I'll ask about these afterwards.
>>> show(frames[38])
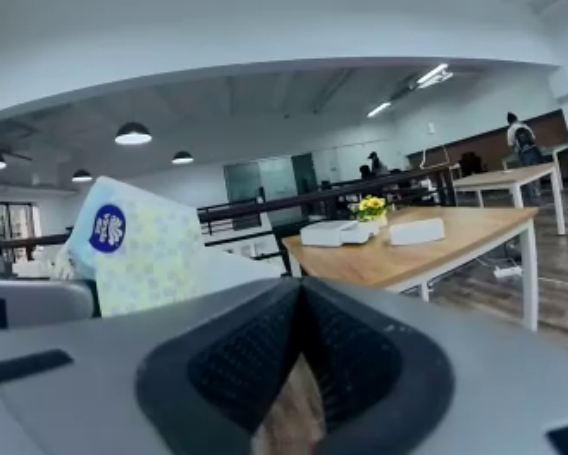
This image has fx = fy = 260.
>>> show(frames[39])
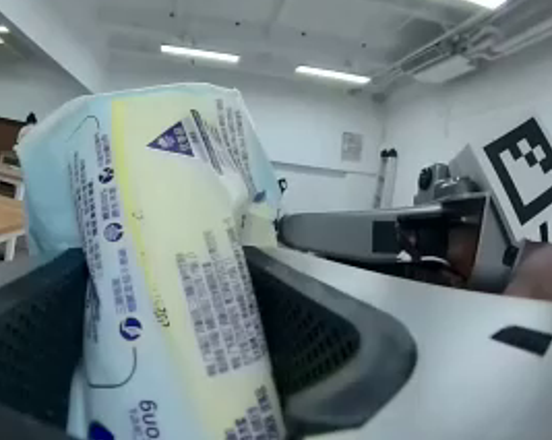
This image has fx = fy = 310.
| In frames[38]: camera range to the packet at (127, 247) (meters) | 0.15 |
